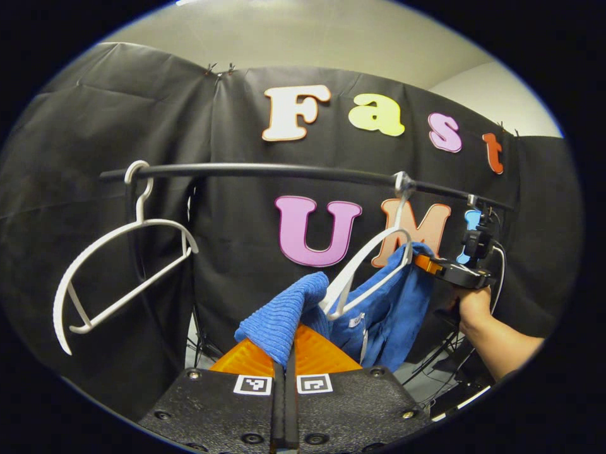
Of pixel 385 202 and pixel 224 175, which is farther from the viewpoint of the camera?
pixel 385 202

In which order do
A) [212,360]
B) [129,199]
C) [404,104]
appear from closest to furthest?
[129,199] < [404,104] < [212,360]

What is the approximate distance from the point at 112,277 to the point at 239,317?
0.545m

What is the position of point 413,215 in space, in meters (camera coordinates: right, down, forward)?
(0.417, -0.048, 0.679)

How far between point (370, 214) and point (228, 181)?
524mm

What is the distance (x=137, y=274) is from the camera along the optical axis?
0.191 meters

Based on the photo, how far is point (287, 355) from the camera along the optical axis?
0.085 metres

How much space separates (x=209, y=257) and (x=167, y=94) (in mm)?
742

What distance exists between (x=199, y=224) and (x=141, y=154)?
0.366m

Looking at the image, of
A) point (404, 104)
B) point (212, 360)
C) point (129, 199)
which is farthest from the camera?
point (212, 360)

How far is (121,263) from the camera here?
14.32 inches

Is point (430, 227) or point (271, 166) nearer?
point (271, 166)

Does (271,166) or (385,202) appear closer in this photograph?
(271,166)

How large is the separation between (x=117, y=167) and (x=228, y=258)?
53.1 cm

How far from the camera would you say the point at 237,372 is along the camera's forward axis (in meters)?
0.067

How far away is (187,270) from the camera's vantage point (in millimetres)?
649

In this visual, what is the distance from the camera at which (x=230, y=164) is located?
0.688ft

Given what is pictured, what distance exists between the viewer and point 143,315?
16.24 inches

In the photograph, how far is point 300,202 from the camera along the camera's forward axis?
692 mm

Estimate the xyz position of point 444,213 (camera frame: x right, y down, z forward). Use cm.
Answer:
(58.8, -6.6, 68.6)

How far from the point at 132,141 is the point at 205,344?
1.173 metres

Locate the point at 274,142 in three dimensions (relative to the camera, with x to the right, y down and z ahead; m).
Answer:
(-0.099, -0.354, 0.680)

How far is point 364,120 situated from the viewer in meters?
0.657
